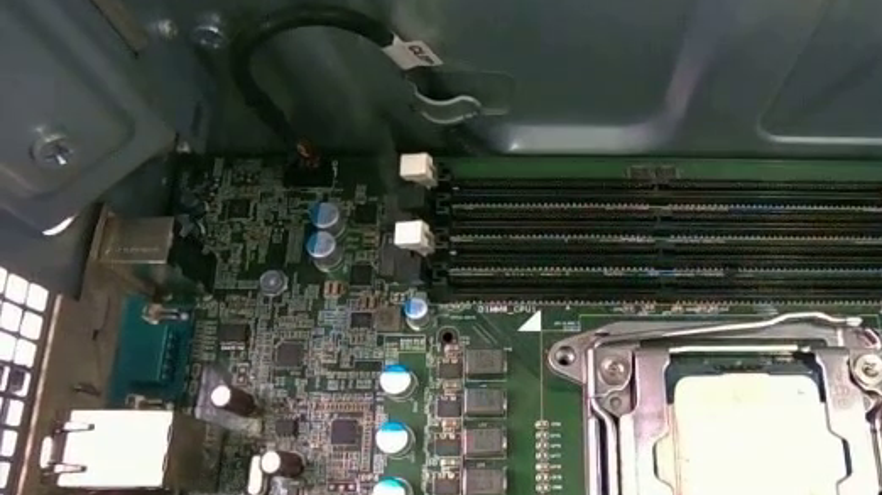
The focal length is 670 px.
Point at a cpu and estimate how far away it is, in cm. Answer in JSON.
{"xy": [756, 468], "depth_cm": 17.1}
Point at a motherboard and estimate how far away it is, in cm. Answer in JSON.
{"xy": [509, 401], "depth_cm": 18.2}
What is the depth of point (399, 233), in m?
0.18
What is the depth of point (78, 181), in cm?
13.6
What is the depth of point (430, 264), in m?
0.18
